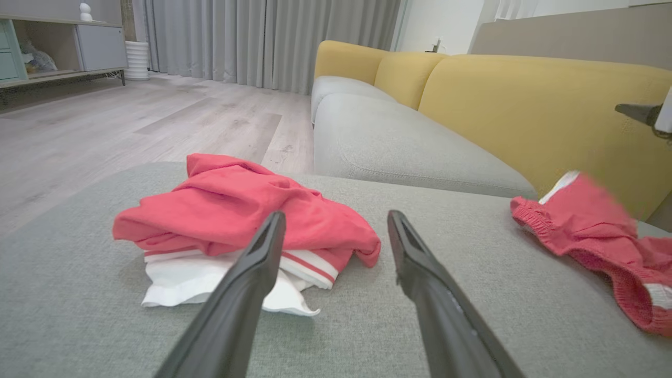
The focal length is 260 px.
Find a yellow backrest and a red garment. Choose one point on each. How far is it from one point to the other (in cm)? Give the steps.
Yellow backrest: pixel (528, 105), depth ~ 79.1 cm
Red garment: pixel (206, 217), depth ~ 18.5 cm
Gap across the image ~ 76.6 cm
Depth gap = 79.1 - 18.5 = 60.6 cm
Total distance = sqrt(gap across the image**2 + depth gap**2) = sqrt(76.6**2 + 60.6**2) = 97.7 cm
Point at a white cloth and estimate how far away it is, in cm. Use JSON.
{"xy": [185, 277], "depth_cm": 18.0}
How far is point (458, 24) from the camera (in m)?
1.781
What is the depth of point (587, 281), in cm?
26.1
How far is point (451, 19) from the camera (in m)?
1.857
